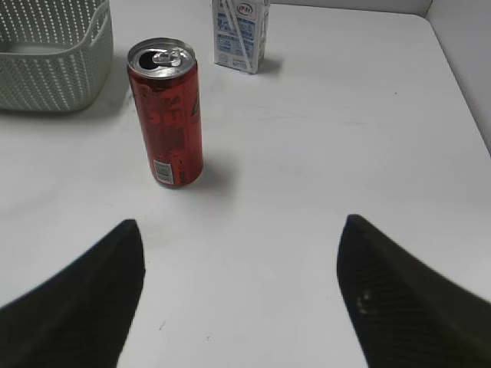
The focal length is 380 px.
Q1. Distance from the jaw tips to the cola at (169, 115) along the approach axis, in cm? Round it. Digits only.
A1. 20

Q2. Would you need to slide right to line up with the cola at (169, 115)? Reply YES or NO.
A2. NO

